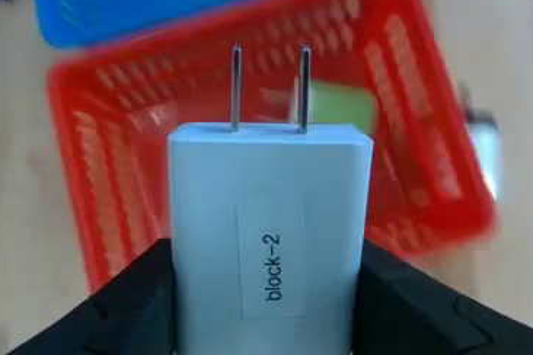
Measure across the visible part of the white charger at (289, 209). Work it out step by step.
Real span ≈ 3.5 cm
Edge pixels: (171, 209), (364, 209)
Span in the image = 364 - 171 = 193 px
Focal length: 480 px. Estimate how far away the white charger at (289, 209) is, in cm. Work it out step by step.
Distance from the camera = focal length · real span / span in the image = 480 · 3.5 / 193 = 8.7 cm
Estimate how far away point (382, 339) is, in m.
0.081
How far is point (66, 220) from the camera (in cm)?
25.4
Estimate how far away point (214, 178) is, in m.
0.086
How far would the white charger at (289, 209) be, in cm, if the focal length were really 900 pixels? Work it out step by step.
Distance from the camera = focal length · real span / span in the image = 900 · 3.5 / 193 = 16.3 cm
